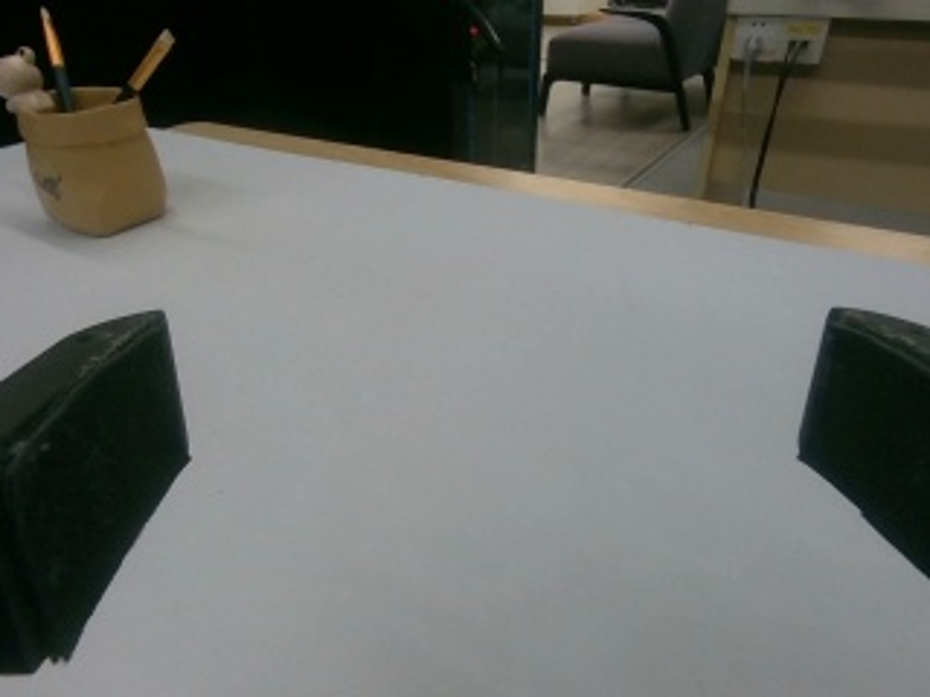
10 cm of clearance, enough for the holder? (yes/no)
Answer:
yes
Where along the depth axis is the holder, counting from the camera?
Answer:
38.0 cm
